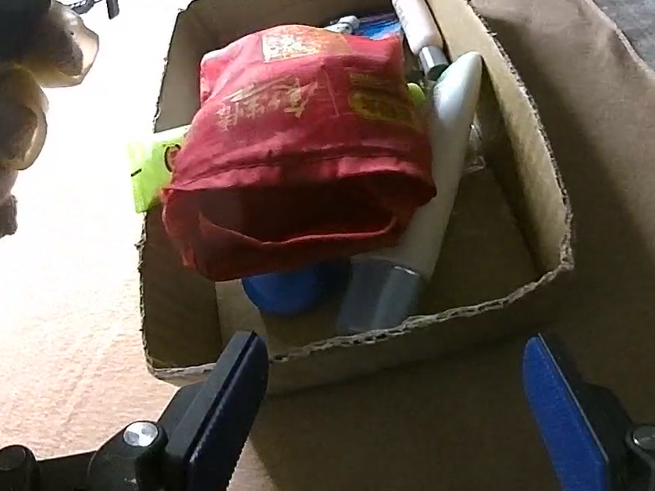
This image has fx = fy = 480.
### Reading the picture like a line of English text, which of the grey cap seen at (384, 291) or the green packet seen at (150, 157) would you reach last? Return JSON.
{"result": "the grey cap"}

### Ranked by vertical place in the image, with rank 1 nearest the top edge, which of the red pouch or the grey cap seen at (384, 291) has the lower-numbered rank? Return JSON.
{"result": "the red pouch"}

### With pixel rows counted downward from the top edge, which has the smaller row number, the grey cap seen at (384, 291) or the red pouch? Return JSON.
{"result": "the red pouch"}

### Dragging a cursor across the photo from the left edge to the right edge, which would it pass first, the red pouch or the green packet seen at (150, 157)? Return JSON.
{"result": "the green packet"}

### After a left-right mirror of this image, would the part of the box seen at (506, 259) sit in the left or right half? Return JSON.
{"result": "left"}

